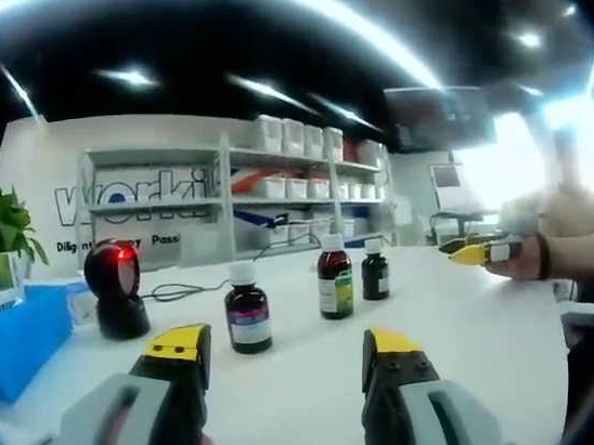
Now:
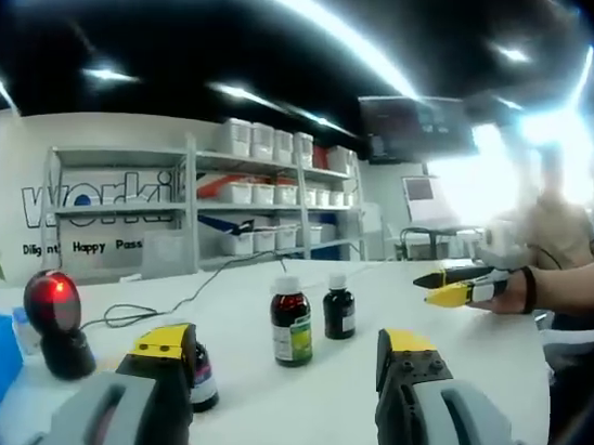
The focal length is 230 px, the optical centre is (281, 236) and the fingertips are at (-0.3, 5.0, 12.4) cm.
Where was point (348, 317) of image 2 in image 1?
[383, 279]
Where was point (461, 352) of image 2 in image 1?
[481, 316]
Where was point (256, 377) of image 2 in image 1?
[302, 328]
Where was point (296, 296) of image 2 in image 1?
[340, 253]
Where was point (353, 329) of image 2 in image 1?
[388, 291]
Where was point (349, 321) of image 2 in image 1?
[384, 282]
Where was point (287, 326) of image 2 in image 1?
[332, 278]
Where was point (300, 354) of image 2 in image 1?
[344, 306]
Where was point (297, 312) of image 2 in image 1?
[341, 267]
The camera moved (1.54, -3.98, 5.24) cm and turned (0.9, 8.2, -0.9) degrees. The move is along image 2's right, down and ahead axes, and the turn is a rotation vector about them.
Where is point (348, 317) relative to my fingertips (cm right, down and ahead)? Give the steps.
In image 1: (383, 279)
Lens distortion: too large to triangulate
Estimated depth ~ 30.2 cm
Right of the camera ~ 9.6 cm
Down from the camera ~ 11.5 cm
From the fingertips = (right, down, depth) - fingertips = (9.6, 11.5, 30.2) - (-0.3, 5.0, 12.4) = (9.9, 6.5, 17.8) cm
Between the fingers? no
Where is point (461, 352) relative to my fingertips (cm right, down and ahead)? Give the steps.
In image 1: (481, 316)
Lens distortion: too large to triangulate
Estimated depth ~ 18.9 cm
Right of the camera ~ 22.1 cm
Down from the camera ~ 14.2 cm
From the fingertips = (right, down, depth) - fingertips = (22.1, 14.2, 18.9) - (-0.3, 5.0, 12.4) = (22.4, 9.2, 6.5) cm
Between the fingers? no
